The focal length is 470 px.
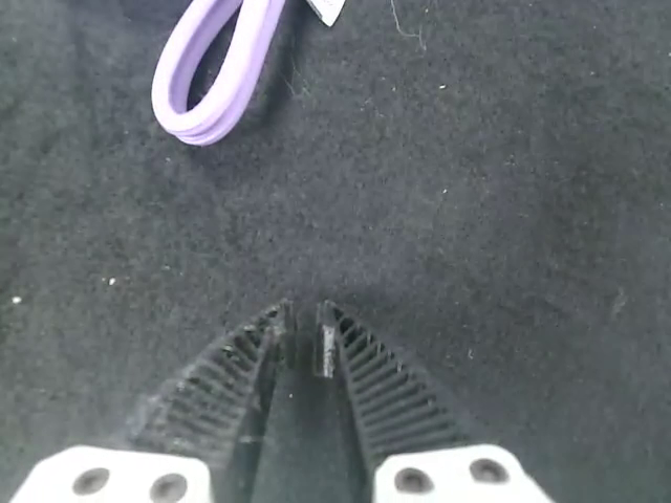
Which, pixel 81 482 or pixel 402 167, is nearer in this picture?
pixel 81 482

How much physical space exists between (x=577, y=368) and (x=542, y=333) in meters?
0.014

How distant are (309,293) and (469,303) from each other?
0.047 meters

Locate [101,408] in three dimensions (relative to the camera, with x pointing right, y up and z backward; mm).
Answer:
(-66, -47, -138)

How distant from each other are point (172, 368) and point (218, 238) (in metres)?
0.040

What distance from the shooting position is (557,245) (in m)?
0.140

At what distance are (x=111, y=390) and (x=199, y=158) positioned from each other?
7.2 centimetres

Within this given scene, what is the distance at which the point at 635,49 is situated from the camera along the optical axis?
0.513ft

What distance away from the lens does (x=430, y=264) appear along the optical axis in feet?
0.459

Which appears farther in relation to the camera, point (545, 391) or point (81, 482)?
point (545, 391)

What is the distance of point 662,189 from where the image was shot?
0.142 metres

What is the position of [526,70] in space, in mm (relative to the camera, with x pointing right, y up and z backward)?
(61, 54, -148)

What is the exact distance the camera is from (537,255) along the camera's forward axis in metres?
0.139

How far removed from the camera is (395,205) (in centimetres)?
14.3

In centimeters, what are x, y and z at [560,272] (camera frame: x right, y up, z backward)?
(6.7, -0.8, -13.9)

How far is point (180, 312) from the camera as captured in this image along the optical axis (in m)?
0.140

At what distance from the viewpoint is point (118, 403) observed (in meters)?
0.138

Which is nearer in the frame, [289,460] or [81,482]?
[81,482]

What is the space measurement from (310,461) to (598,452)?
8.2cm

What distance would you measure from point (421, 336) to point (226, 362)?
6.1 centimetres

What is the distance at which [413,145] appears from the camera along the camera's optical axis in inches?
5.72
